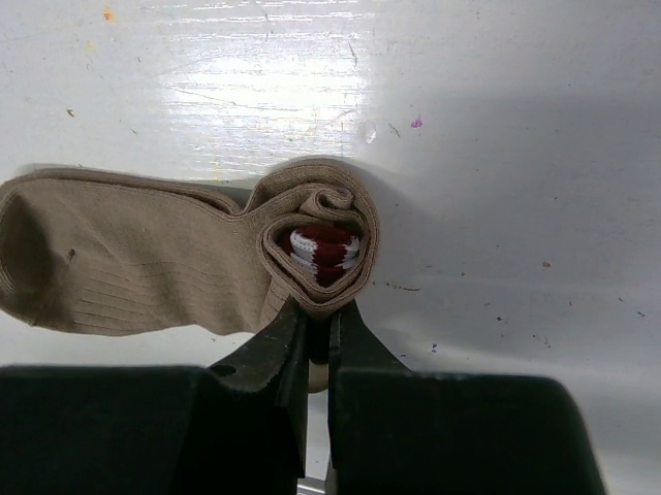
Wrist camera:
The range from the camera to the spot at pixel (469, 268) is 14.8 cm.
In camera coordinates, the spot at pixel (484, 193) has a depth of 12.8 cm.
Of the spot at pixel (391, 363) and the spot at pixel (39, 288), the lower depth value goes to the spot at pixel (391, 363).
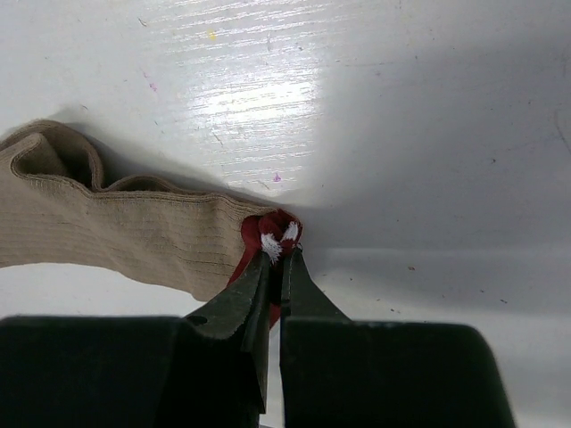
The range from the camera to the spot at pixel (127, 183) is 14.6 cm.
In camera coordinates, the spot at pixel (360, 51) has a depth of 9.6 cm.
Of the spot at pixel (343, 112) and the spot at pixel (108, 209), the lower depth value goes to the spot at pixel (343, 112).
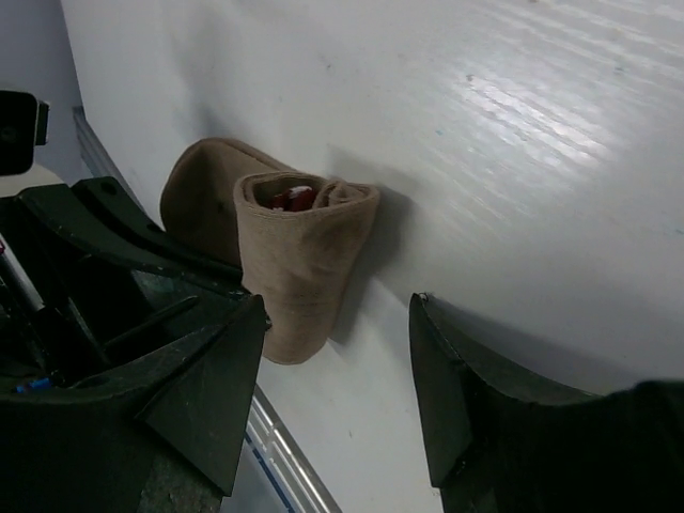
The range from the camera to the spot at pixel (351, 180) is 15.8 cm.
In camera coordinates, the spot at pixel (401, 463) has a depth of 19.1 cm.
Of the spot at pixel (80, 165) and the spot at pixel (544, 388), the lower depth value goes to the spot at pixel (544, 388).
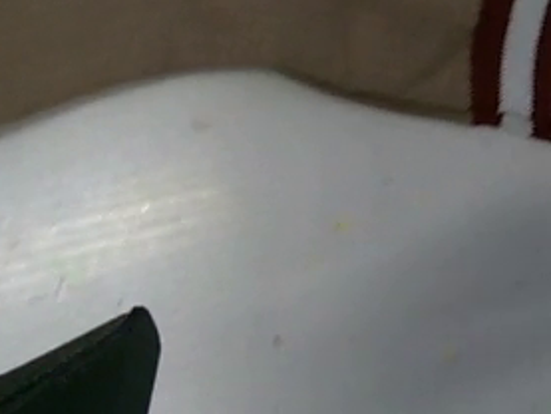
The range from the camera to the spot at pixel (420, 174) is 26.1 cm.
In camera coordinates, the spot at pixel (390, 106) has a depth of 26.1 cm.
